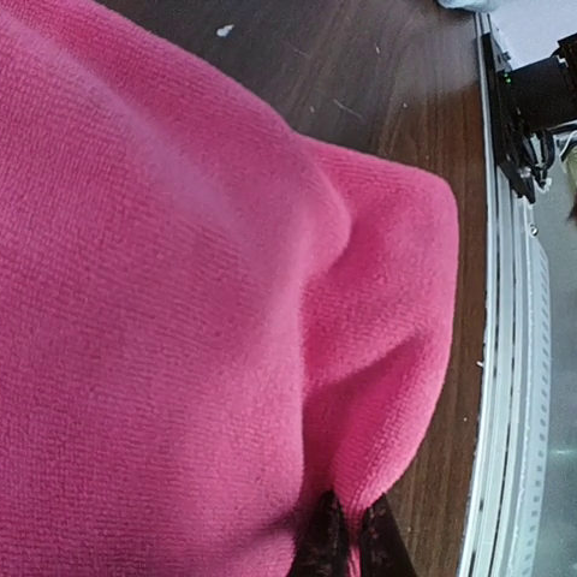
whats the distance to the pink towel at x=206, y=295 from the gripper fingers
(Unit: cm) About 6.4 centimetres.
